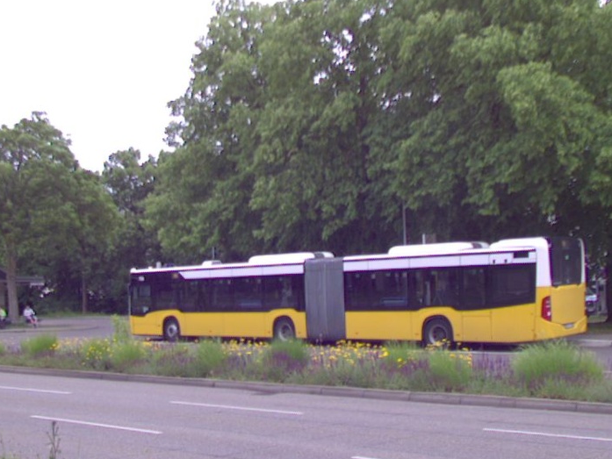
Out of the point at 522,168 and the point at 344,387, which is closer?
the point at 344,387

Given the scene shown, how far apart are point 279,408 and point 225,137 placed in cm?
2736

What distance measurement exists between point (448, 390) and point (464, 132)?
14.5 metres

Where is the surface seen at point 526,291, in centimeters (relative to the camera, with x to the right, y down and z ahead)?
(591, 168, 2429)

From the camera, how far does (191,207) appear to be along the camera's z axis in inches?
1513

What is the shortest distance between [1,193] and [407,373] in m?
41.3

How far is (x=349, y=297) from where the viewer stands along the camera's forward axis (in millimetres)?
28423

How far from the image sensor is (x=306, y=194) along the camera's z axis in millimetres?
32233

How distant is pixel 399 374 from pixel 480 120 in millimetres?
12976

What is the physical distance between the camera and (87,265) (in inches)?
2975

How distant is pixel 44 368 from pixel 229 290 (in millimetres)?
12052

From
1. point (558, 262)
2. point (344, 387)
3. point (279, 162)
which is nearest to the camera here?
point (344, 387)

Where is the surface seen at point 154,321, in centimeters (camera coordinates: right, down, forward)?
(-601, 353, 3406)

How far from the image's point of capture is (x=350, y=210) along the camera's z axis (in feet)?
106

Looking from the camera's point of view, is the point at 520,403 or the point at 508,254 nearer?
the point at 520,403

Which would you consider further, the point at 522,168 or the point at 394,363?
the point at 522,168

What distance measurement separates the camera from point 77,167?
51.1m

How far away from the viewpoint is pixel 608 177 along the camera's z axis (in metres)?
24.7

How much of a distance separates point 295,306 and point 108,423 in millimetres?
18051

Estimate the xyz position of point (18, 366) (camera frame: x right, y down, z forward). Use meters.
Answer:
(-8.22, 3.78, 24.19)

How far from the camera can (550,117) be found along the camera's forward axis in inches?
995

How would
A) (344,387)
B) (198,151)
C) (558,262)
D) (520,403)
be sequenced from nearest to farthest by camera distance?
(520,403)
(344,387)
(558,262)
(198,151)

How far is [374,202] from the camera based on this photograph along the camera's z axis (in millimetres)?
34848
